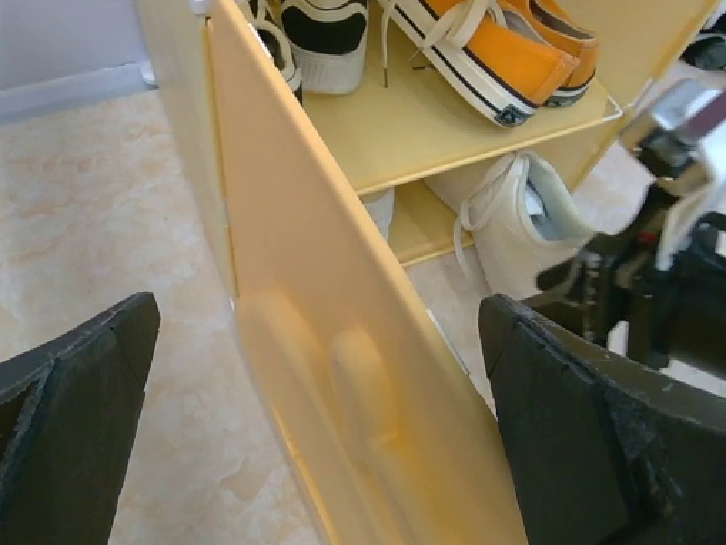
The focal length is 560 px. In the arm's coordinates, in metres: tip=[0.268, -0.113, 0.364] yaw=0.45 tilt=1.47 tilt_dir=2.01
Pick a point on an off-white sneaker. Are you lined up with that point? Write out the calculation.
Off-white sneaker: pixel (518, 211)
Spot straight below the gripper: (309, 510)
Error right in the image: about 0.176 m
Error up in the image: about 0.220 m
Image right, in the arm's axes = (cos(yaw), sin(yaw)) = (cos(0.45), sin(0.45)) = (0.900, 0.435)
Image up, in the arm's axes = (-sin(yaw), cos(yaw)) = (-0.435, 0.900)
Move = error right * image right + error up * image up = 0.176 * (0.900, 0.435) + 0.220 * (-0.435, 0.900) = (0.063, 0.275) m
Target = tip + move = (0.268, -0.113) + (0.063, 0.275) = (0.331, 0.162) m
Distance to move = sqrt(0.063^2 + 0.275^2) = 0.282 m
Lined up (within 0.02 m)? 0.282 >= 0.02, so no
